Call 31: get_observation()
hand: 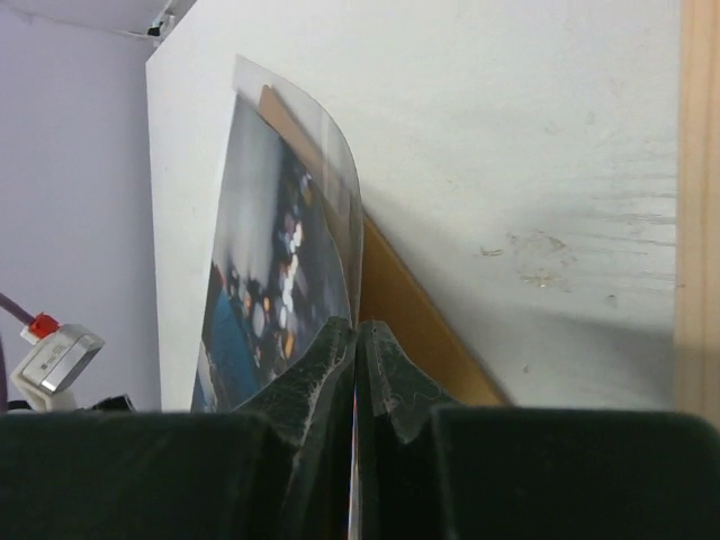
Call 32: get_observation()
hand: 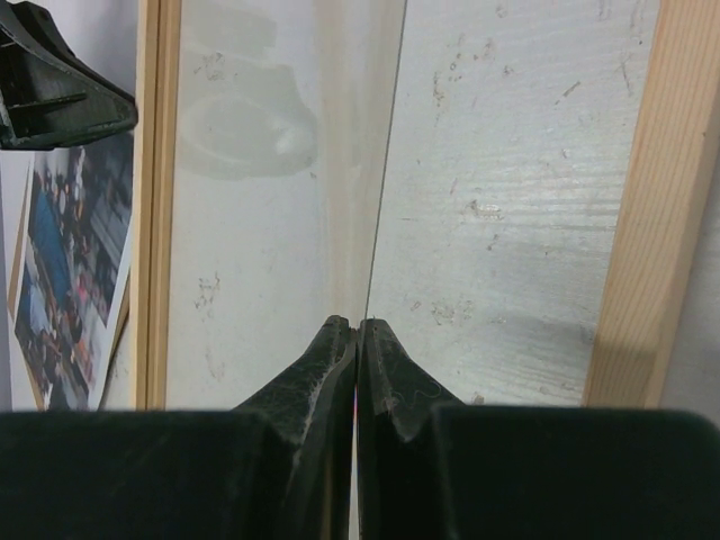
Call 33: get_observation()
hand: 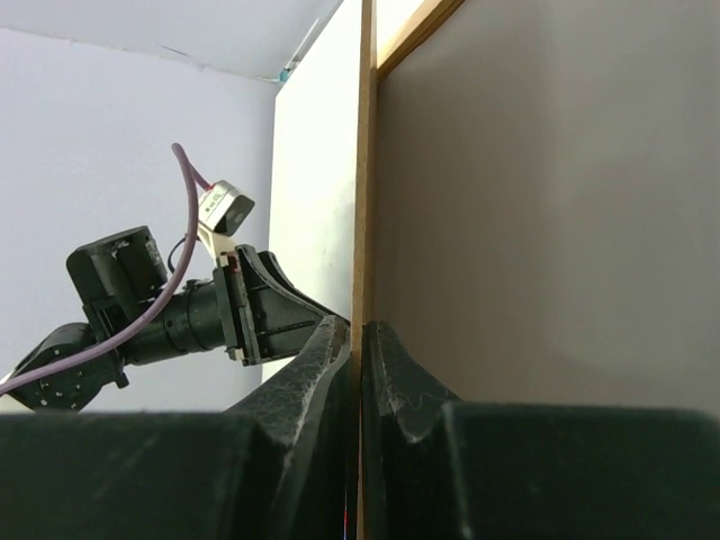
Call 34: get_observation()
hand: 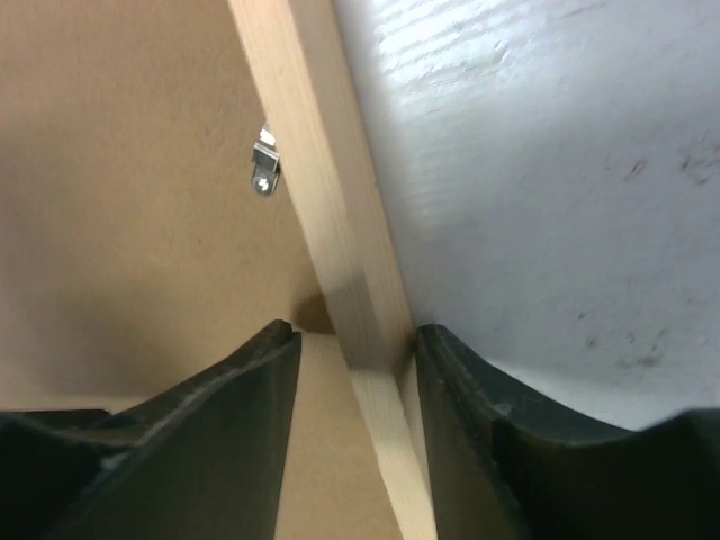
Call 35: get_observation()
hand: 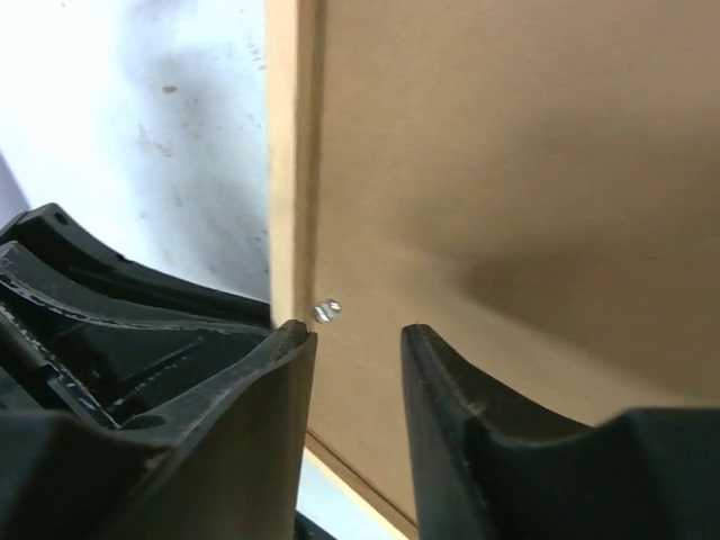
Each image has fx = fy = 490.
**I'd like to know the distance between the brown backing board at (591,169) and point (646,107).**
0.7 inches

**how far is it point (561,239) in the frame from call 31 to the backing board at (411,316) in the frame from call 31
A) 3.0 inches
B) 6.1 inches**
A) 3.0 inches

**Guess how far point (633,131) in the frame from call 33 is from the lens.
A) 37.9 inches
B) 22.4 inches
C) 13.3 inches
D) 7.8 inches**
D) 7.8 inches

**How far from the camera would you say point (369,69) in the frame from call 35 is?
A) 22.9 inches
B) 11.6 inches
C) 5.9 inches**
C) 5.9 inches

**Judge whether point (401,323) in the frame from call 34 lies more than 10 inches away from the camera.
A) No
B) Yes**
A) No

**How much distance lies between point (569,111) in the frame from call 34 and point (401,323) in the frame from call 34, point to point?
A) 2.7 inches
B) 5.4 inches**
A) 2.7 inches

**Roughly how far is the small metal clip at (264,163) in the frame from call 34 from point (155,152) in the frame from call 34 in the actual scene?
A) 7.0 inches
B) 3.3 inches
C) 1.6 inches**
C) 1.6 inches

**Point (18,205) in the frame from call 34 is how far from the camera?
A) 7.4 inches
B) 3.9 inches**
A) 7.4 inches

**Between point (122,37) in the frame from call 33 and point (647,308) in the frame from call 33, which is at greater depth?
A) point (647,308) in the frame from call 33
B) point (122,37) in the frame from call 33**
B) point (122,37) in the frame from call 33

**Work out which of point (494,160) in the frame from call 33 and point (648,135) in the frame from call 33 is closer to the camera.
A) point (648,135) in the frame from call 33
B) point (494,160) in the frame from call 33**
A) point (648,135) in the frame from call 33

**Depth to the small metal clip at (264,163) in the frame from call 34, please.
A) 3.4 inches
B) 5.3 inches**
B) 5.3 inches

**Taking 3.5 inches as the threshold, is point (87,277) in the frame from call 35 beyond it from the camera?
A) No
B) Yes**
B) Yes

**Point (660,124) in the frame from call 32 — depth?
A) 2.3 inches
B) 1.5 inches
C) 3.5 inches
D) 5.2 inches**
D) 5.2 inches

